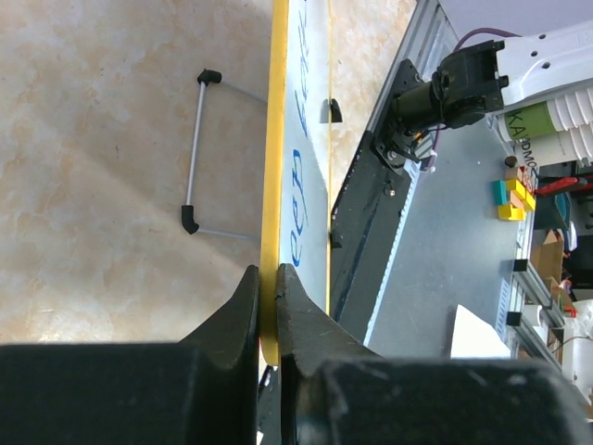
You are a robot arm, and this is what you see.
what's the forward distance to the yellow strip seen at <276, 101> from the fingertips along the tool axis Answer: 2.1 inches
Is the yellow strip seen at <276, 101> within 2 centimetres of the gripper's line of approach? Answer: no
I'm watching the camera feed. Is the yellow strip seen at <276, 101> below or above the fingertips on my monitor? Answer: above
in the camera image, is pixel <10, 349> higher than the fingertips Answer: no
